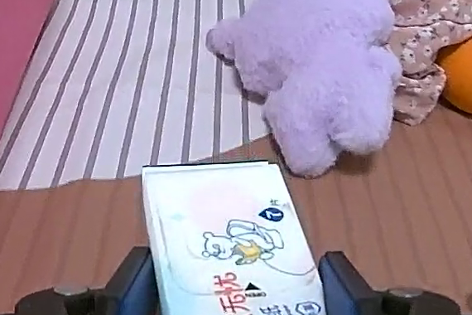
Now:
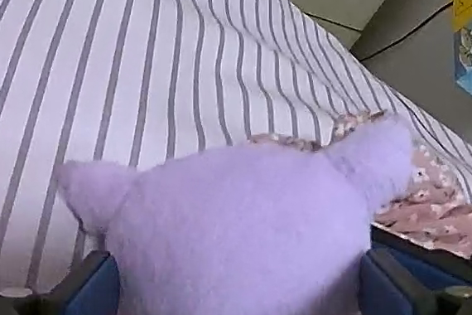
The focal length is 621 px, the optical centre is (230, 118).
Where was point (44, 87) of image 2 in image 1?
[176, 14]
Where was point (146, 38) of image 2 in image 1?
out of view
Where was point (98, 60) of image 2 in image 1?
out of view
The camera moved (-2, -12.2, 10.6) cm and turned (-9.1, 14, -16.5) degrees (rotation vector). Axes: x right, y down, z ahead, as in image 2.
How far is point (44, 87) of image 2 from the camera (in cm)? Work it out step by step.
Same point in image 1: (176, 14)
Lens distortion: too large to triangulate
Depth: about 22.0 cm
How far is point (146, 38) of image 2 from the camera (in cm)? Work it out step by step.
Same point in image 1: out of view, so can't triangulate
Depth: about 26.3 cm
